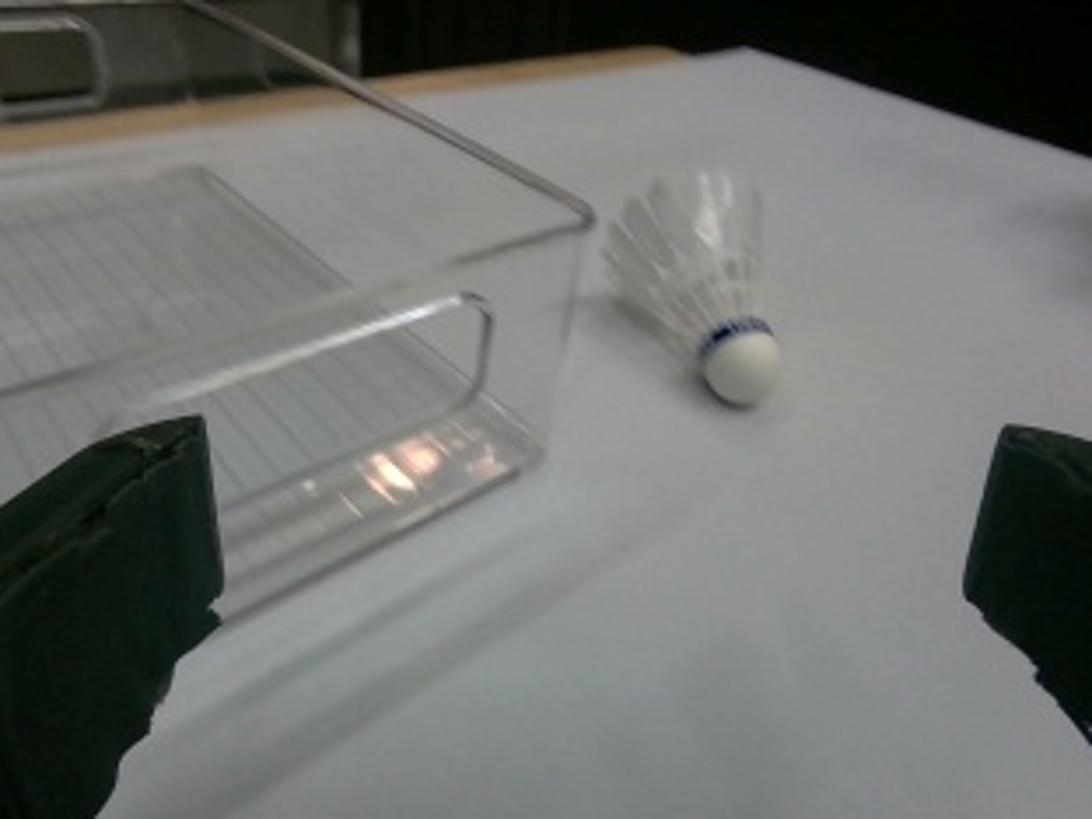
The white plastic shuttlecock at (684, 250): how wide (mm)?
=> 50mm
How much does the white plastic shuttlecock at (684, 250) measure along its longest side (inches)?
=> 2.8in
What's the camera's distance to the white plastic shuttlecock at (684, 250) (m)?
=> 0.269m
